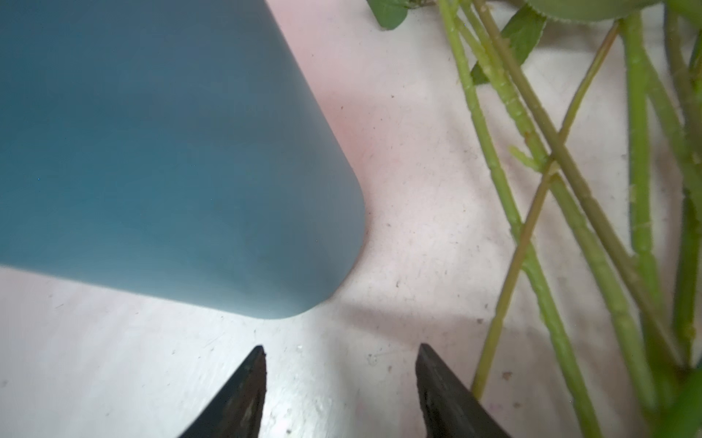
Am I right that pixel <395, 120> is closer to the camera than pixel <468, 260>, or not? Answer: No
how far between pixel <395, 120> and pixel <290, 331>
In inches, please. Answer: About 5 in, straight-line.
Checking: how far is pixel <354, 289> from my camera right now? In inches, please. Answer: Depth: 5 in.
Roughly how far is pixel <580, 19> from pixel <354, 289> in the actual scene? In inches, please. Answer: The distance is about 6 in.
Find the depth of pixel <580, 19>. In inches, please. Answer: Somewhere near 4 in.
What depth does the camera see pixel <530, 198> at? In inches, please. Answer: I'd say 5 in.
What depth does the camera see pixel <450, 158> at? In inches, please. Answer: Depth: 6 in.
